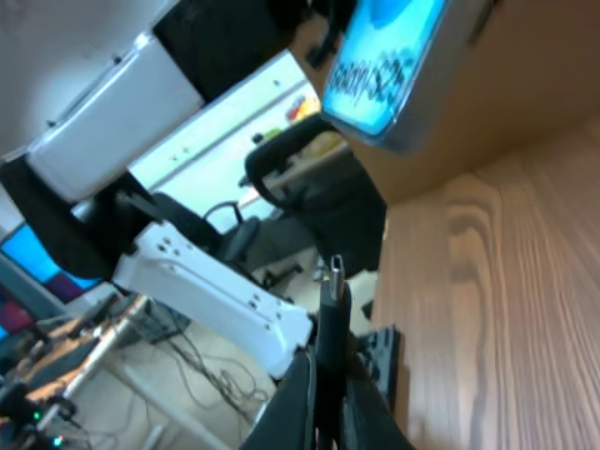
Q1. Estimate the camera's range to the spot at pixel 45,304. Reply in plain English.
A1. Somewhere near 2.04 m.

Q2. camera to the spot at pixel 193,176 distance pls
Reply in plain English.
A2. Approximately 3.13 m.

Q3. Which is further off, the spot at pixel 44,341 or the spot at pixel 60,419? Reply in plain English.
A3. The spot at pixel 44,341, by depth.

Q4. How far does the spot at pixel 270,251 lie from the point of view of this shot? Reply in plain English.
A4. Estimated at 2.95 m.

